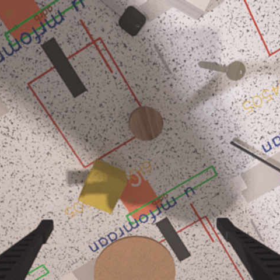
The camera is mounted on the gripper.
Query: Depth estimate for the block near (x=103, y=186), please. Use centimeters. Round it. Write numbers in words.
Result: Twenty-three centimetres.
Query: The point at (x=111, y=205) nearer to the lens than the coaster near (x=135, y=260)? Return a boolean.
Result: True
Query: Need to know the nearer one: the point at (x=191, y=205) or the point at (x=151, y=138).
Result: The point at (x=151, y=138).
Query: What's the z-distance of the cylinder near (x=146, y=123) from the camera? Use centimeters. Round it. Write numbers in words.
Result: Twenty-three centimetres.
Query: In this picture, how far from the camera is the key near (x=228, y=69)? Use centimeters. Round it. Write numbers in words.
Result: Twenty-five centimetres.
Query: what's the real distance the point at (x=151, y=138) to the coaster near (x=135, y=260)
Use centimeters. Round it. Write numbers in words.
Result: Fifteen centimetres.
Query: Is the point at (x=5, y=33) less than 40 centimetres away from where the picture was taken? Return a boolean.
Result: True
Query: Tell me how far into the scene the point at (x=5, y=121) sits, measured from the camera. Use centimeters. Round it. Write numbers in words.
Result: Twenty-four centimetres.
